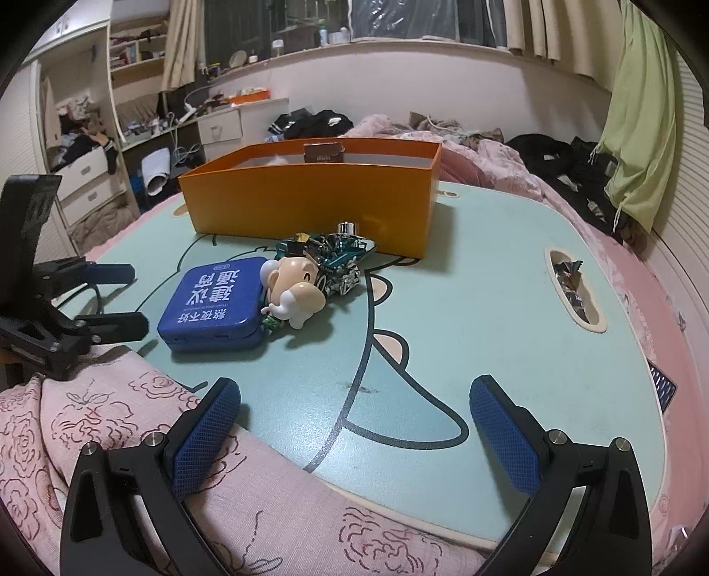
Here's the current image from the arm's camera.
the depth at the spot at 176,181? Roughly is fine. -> 1.33m
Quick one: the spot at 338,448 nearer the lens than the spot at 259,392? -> yes
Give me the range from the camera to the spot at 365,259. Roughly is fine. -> 0.20m
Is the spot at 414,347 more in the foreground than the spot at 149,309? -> yes
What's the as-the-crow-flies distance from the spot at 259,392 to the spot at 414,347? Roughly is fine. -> 0.08m
